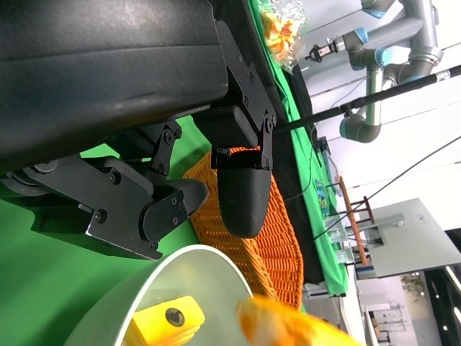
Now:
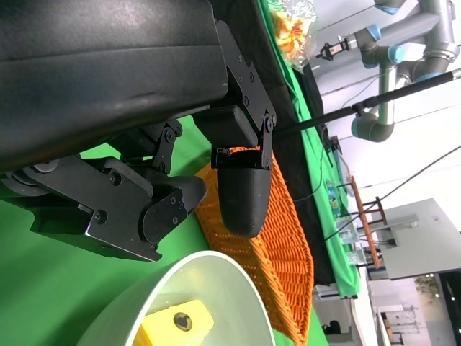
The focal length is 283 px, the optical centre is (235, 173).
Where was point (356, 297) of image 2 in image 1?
[344, 295]
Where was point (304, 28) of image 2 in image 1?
[293, 29]
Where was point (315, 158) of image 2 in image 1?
[305, 158]
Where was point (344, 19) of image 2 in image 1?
[332, 22]
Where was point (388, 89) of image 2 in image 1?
[375, 90]
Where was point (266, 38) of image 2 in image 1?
[256, 39]
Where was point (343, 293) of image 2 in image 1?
[332, 291]
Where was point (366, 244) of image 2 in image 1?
[355, 243]
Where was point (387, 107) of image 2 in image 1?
[374, 107]
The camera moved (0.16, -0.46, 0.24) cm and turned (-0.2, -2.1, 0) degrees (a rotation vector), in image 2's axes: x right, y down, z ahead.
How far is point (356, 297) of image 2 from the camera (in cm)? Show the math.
Match in image 1: (344, 295)
Lens distortion: small
With the camera's turn undone = (344, 295) rotated by (0.2, 2.1, 0) degrees = (356, 296)
Disparity in y = 296 - 297 = -1 px, too small to triangulate
Depth ≈ 101.2 cm
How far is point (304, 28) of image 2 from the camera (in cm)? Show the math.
Match in image 1: (293, 29)
Lens distortion: small
With the camera's turn undone = (293, 29) rotated by (0.2, 2.1, 0) degrees = (304, 27)
Disparity in y = 27 - 28 = -1 px, too small to triangulate
Depth ≈ 79.6 cm
